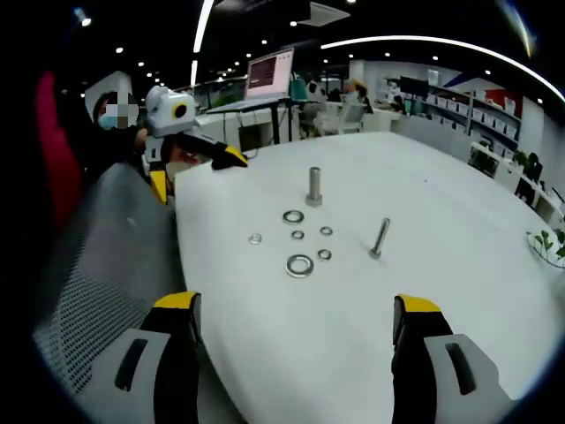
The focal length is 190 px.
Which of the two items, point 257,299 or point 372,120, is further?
point 372,120

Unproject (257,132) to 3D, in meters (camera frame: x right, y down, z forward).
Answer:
(-0.391, -1.028, 2.122)

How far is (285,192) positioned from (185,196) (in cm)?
23.5

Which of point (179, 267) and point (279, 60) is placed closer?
point (179, 267)

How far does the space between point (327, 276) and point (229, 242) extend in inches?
5.84

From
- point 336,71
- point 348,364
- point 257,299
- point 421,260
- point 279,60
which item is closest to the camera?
point 348,364

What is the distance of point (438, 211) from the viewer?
306 mm

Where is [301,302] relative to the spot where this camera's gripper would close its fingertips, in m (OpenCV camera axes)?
(0.009, 0.032, 0.063)

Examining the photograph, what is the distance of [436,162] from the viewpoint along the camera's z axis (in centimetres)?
56.1

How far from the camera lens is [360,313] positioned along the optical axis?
17.1 cm

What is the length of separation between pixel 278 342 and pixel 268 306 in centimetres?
4.3

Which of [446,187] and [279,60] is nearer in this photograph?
[446,187]

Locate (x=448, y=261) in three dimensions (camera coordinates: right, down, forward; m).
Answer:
(0.245, 0.070, 0.206)

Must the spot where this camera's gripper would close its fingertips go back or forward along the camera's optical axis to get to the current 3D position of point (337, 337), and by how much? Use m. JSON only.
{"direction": "forward", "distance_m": 0.026}

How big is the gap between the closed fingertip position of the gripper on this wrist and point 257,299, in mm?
84

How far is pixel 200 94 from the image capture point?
11.707 ft

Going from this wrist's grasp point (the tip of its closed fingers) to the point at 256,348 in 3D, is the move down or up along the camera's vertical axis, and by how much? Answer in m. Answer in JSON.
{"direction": "down", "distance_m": 0.066}

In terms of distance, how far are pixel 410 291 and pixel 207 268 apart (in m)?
0.264

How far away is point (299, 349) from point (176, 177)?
1.824 ft

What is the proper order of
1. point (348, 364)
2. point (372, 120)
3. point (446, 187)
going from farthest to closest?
point (372, 120) → point (446, 187) → point (348, 364)

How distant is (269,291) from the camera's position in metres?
0.201

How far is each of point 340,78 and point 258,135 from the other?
3114mm

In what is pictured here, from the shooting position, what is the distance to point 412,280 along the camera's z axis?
19.3 centimetres

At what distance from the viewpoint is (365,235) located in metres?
0.267

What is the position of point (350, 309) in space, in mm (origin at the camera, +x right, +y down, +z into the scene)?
(65, 101, 176)

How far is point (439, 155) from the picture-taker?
649 millimetres

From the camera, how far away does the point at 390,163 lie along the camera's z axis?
0.509 metres
